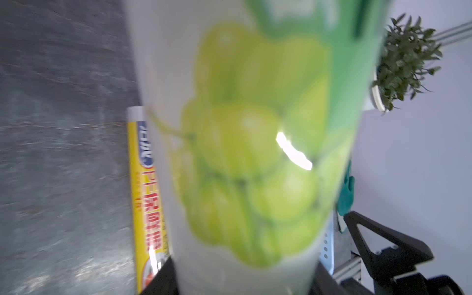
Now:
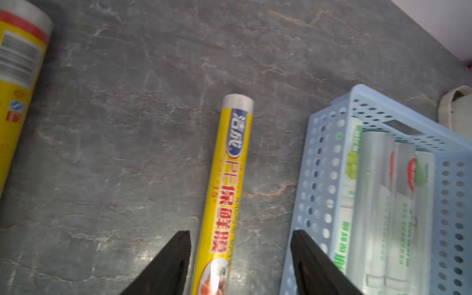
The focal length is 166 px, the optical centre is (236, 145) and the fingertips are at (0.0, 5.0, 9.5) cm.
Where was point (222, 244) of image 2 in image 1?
[156, 242]
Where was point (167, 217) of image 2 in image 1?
[93, 239]
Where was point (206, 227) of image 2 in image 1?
[138, 234]
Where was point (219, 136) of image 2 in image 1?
[131, 151]
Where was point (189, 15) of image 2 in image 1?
[54, 13]
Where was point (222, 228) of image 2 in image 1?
[153, 229]
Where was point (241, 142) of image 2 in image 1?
[154, 152]
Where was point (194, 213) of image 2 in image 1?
[123, 225]
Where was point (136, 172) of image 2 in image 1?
[38, 210]
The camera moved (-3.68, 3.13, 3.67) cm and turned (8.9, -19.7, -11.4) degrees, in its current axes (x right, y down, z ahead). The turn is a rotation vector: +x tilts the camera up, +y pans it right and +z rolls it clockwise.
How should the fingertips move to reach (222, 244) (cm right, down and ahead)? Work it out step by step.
Match in image 1: (156, 242)
Lens distortion: small
With the camera's turn undone = (156, 242) rotated by (-8.9, 19.7, 11.4) degrees = (195, 253)
Parallax in x = 195 - 222 = -27 px
Pixels from centre = 195 - 236 = -41 px
Depth = (focal length * move right - pixels from centre * move ahead) / parallax = (166 * (-3.68) - (-41) * 3.67) / (-27) = (-610.88 - (-150.47)) / (-27) = -460.41 / (-27) = 17.1 cm
Right of the camera ~ -1.5 cm
Down from the camera ~ 9.6 cm
From the fingertips = (right, down, depth) - fingertips = (-1.5, 9.6, 17.1) - (0.0, 5.0, 9.5) = (-1.5, 4.6, 7.6) cm
If I closed now, would that point be between the fingertips? no
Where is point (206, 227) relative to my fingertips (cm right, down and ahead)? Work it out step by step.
Match in image 1: (138, 234)
Lens distortion: small
With the camera's turn undone = (138, 234) rotated by (-8.9, 19.7, 11.4) degrees = (183, 239)
Parallax in x = 183 - 206 = -23 px
Pixels from centre = 183 - 236 = -53 px
Depth = (focal length * move right - pixels from centre * move ahead) / parallax = (166 * (-3.68) - (-53) * 3.67) / (-23) = (-610.88 - (-194.51)) / (-23) = -416.37 / (-23) = 18.1 cm
Right of the camera ~ -3.3 cm
Down from the camera ~ 8.4 cm
From the fingertips = (right, down, depth) - fingertips = (-3.3, 8.4, 18.1) - (0.0, 5.0, 9.5) = (-3.3, 3.4, 8.6) cm
If I closed now, would that point be between the fingertips? no
